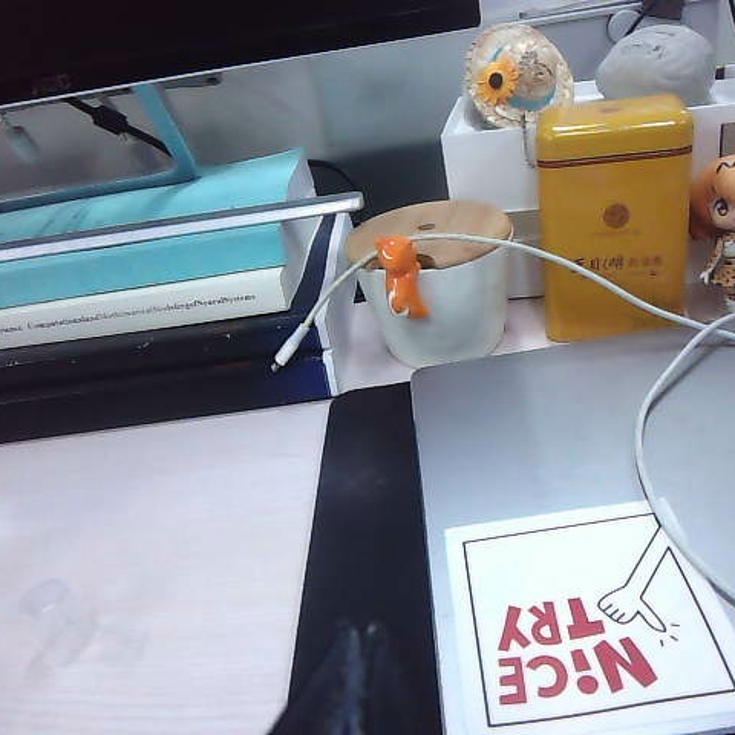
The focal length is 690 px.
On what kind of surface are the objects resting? A light-coloured desk.
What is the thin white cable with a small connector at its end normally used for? It is normally used to charge an electronic device or transfer data.
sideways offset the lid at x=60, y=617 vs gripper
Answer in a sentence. The arm's lateral step to align the jaws with the lid at x=60, y=617 is 158mm left.
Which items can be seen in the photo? The items in view include stacked books, a monitor, a white cup with a wooden lid, a yellow tin, a white cable, a small straw hat, a figurine and a silver laptop bearing a sticker.
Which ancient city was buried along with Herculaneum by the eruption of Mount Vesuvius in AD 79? The city of Pompeii was buried by that eruption.
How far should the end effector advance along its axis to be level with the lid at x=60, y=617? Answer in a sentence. Ignoring sideways offset, the lid at x=60, y=617 is ahead of the fingertips along the gripper's pointing direction by 140mm.
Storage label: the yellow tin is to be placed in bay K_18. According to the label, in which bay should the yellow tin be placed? Bay K_18.
